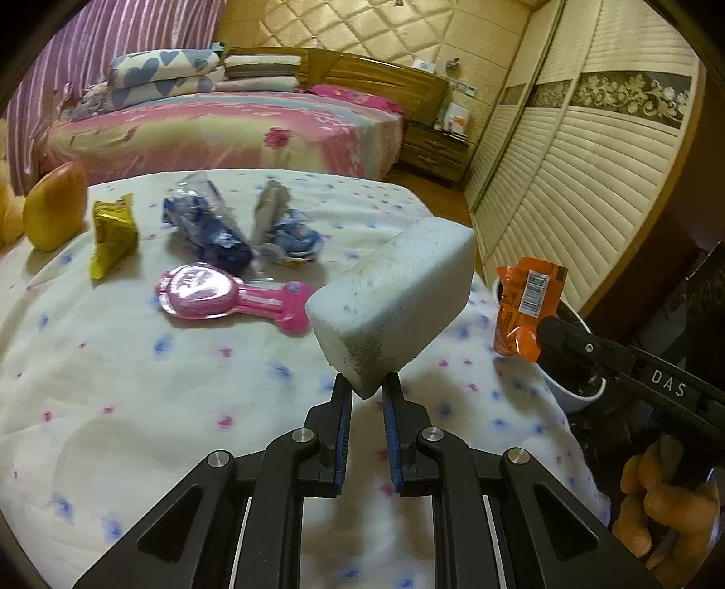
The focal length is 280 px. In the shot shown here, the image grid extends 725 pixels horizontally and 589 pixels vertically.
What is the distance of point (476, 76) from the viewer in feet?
5.25

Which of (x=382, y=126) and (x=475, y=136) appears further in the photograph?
(x=475, y=136)

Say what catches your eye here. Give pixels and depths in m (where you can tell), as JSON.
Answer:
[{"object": "flowered bedspread", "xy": [136, 408], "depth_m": 0.110}, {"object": "yellow wrapper", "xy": [113, 231]}, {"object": "mango", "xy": [55, 213]}, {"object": "nightstand", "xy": [435, 149], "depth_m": 1.930}, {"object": "larger bed", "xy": [227, 131], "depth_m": 0.540}, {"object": "blue wrapper", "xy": [213, 226], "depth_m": 0.183}]

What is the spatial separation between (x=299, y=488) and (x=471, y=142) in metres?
2.51

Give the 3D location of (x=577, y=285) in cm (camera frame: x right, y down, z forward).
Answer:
(58.3, -6.5, 63.8)

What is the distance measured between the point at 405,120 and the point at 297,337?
7.433ft

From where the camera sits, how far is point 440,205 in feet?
5.54

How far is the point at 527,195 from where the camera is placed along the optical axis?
1.06m

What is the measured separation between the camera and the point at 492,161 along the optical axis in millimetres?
1587

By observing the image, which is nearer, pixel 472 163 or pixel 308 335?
pixel 308 335

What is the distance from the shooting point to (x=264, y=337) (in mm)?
166

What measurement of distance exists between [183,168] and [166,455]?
758 mm

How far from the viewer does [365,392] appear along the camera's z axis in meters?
0.11

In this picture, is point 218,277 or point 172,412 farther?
point 218,277

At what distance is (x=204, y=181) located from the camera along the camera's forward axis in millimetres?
202

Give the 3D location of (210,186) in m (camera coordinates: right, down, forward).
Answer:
(-0.128, -0.101, 0.198)

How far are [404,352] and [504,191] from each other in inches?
62.88

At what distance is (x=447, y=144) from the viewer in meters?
1.89
